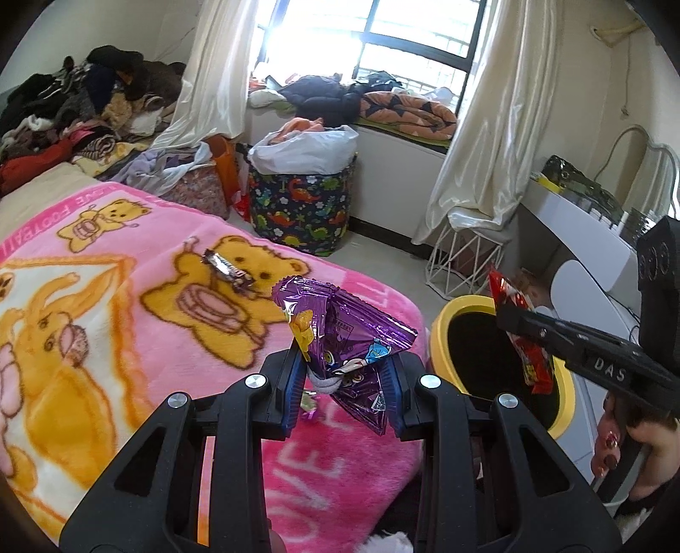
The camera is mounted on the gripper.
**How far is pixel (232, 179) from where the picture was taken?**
147.3 centimeters

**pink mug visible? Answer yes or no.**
no

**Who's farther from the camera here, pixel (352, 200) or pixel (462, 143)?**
pixel (352, 200)

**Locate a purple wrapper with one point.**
(344, 332)

